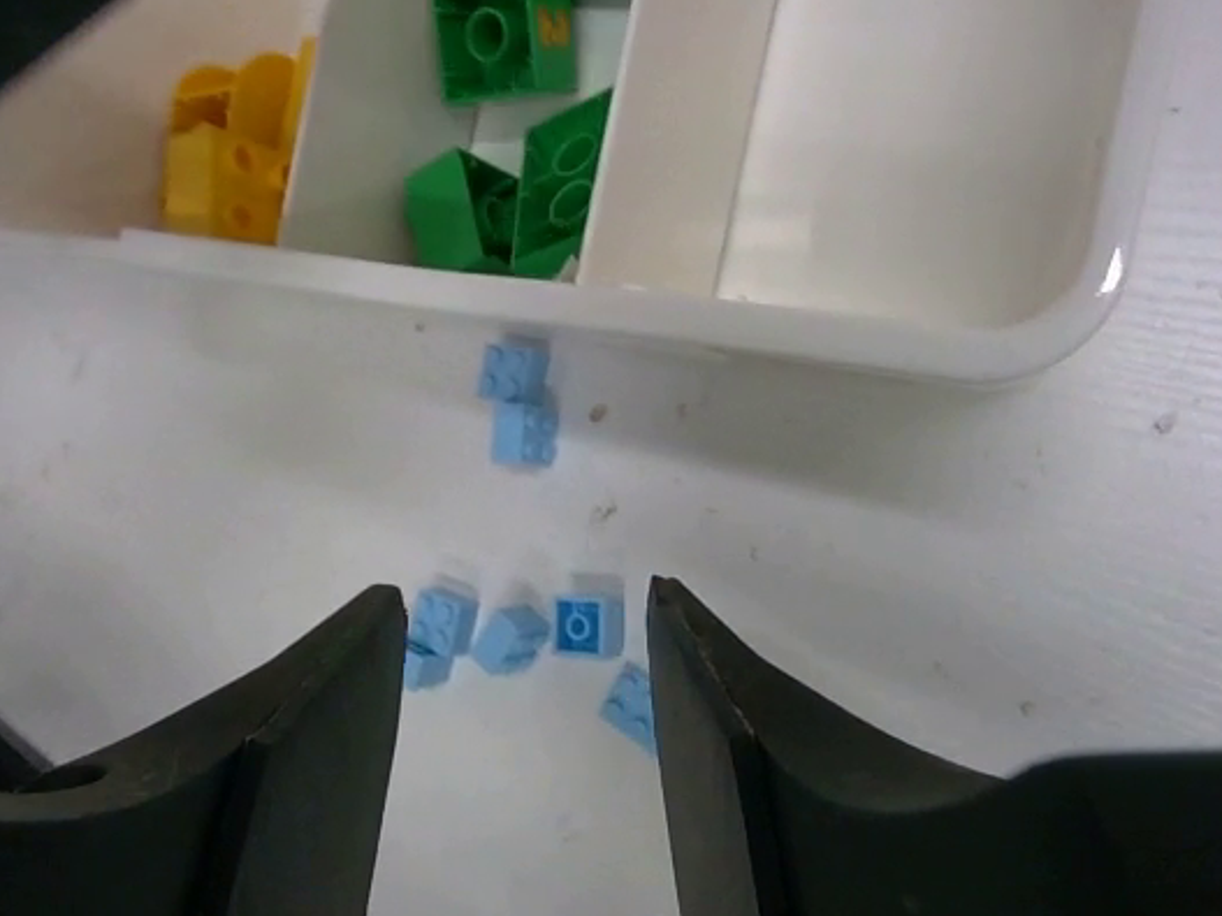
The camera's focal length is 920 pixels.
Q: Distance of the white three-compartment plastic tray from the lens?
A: Around 8.2 inches
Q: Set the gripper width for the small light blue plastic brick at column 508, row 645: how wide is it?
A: Around 0.8 inches
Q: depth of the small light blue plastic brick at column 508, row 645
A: Around 9.7 inches
